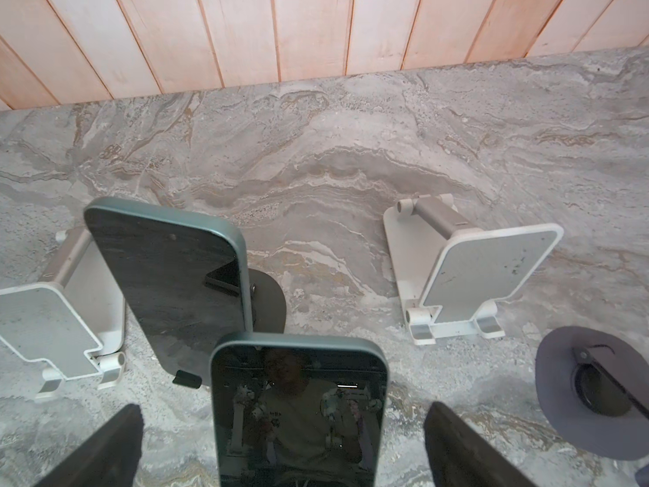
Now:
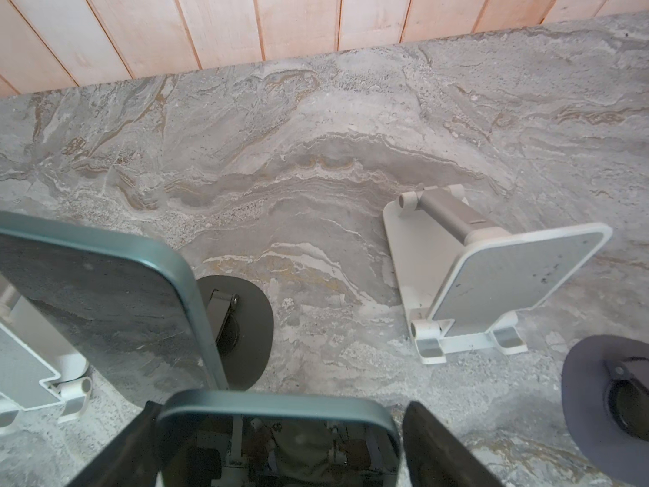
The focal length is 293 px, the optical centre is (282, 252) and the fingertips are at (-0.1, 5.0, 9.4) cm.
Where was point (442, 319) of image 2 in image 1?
[431, 305]
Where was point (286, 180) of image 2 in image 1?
[298, 186]
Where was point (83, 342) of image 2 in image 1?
[139, 312]
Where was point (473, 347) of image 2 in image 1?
[459, 333]
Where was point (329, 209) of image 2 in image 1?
[336, 212]
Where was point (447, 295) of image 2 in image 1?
[434, 282]
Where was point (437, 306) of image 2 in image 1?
[427, 292]
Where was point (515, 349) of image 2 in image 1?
[494, 334]
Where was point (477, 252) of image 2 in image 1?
[457, 244]
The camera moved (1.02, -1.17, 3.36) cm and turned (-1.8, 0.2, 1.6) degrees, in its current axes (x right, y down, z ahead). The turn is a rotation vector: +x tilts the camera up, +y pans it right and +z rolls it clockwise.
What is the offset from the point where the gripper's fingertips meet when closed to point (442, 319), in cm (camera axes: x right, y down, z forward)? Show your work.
Match in image 1: (431, 305)
Lens distortion: small
Corrected for the turn = (431, 305) rotated by (1.8, -0.2, -1.6) degrees = (430, 291)
Disparity in y = 291 − 319 = -28 px
Pixels from centre = 291 − 252 = 39 px
Depth = (focal length × move down − pixels from centre × move ahead) / disparity = (293 × (-1.17) − 39 × 3.36) / (-28) = (-342.81 − 131.04) / (-28) = -473.85 / (-28) = 16.9 cm
Right of the camera ≈ 9.3 cm
Down from the camera ≈ 3.7 cm
Offset = (right, down, depth) − fingertips = (9.3, 3.7, 16.9) − (-0.1, 5.0, 9.4) = (9.4, -1.3, 7.5) cm
Is that point where the fingertips would close? no
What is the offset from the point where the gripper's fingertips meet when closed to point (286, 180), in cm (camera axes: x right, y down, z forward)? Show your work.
Match in image 1: (298, 186)
Lens distortion: small
Corrected for the turn = (298, 186) rotated by (1.8, -0.2, -1.6) degrees = (295, 176)
Disparity in x = 295 − 286 = 9 px, too small to triangulate
Depth by eye ≈ 25.6 cm
Right of the camera ≈ 0.3 cm
Down from the camera ≈ -5.9 cm
Offset = (right, down, depth) − fingertips = (0.3, -5.9, 25.6) − (-0.1, 5.0, 9.4) = (0.4, -10.9, 16.2) cm
Is that point where the fingertips would close? no
